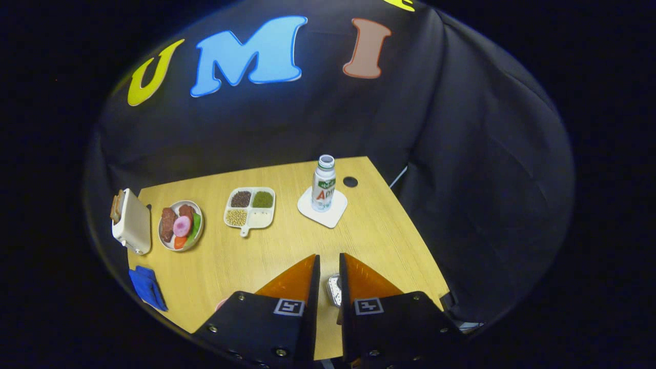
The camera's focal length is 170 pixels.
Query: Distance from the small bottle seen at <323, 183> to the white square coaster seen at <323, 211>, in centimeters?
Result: Roughly 14.0 cm.
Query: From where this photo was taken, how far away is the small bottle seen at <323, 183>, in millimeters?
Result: Looks like 419 mm.
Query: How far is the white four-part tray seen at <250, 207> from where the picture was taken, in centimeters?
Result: It's about 48.0 cm away.
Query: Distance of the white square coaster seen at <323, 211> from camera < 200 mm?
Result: No
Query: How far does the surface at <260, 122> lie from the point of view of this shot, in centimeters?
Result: Depth: 47.1 cm.
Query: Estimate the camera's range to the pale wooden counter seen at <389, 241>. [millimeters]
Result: Around 476 mm.
